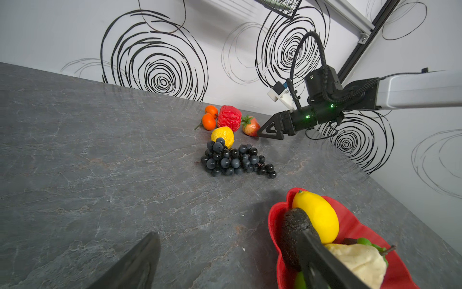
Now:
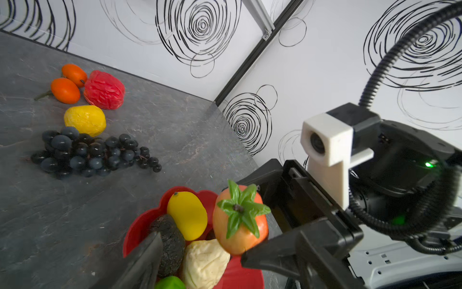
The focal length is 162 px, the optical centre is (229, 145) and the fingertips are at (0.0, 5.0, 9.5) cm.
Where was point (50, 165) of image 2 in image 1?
[211, 164]
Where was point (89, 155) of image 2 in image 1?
[230, 158]
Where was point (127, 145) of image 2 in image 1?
[252, 152]
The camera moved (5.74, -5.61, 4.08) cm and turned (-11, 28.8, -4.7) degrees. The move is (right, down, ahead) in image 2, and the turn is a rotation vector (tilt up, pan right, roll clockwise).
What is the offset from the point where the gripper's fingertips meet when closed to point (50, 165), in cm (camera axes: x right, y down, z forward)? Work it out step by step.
Same point in image 1: (211, 164)
Lens distortion: small
With the camera's turn undone = (211, 164) rotated by (11, -28.8, 4.7) degrees = (115, 127)
Parallax in x = 115 − 50 = 65 px
Pixels from centre = 115 − 229 = -114 px
Depth = (focal length × move right − pixels from centre × move ahead) / parallax = (162 × 5.74 − (-114) × 4.08) / 65 = (929.88 − (-465.12)) / 65 = 1395 / 65 = 21.5 cm
Right of the camera ≈ -24.0 cm
Down from the camera ≈ 2.5 cm
From the fingertips = (right, down, depth) − fingertips = (-24.0, 2.5, 21.5) − (0.0, 5.0, 9.5) = (-24.0, -2.5, 12.0) cm
Between the fingers? no
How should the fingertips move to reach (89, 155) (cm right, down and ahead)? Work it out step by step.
Same point in image 1: (230, 158)
Lens distortion: small
With the camera's turn undone = (230, 158) rotated by (11, -28.8, 4.7) degrees = (141, 122)
Parallax in x = 141 − 89 = 52 px
Pixels from centre = 141 − 229 = -88 px
Depth = (focal length × move right − pixels from centre × move ahead) / parallax = (162 × 5.74 − (-88) × 4.08) / 52 = (929.88 − (-359.04)) / 52 = 1288.92 / 52 = 24.8 cm
Right of the camera ≈ -21.6 cm
Down from the camera ≈ 1.3 cm
From the fingertips = (right, down, depth) − fingertips = (-21.6, 1.3, 24.8) − (0.0, 5.0, 9.5) = (-21.6, -3.7, 15.3) cm
Between the fingers? no
